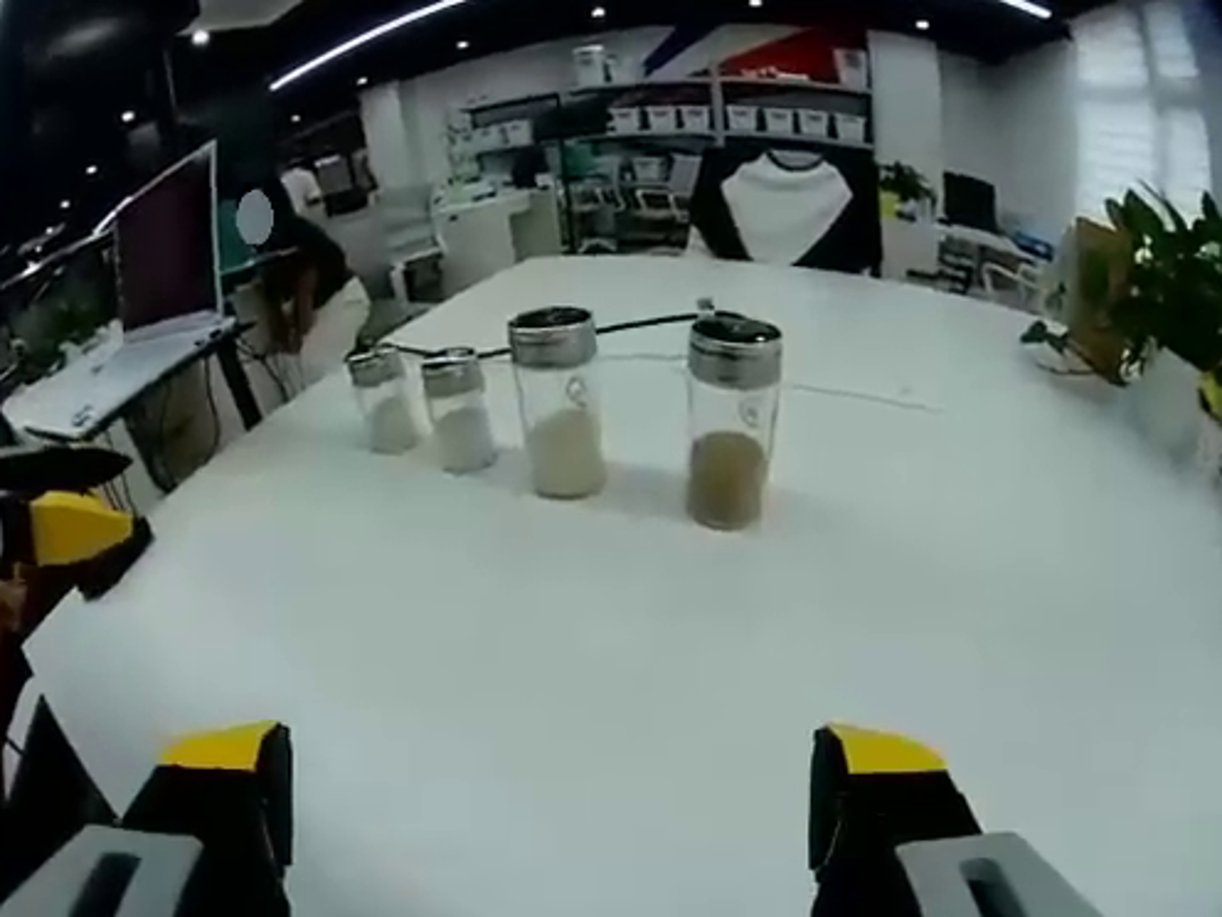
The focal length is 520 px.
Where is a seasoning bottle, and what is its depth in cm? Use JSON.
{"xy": [548, 341], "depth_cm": 29.6}
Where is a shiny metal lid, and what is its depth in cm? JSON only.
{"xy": [735, 353], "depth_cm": 25.5}
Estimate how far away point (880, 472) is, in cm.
34.4
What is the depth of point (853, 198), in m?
0.817
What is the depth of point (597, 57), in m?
3.522
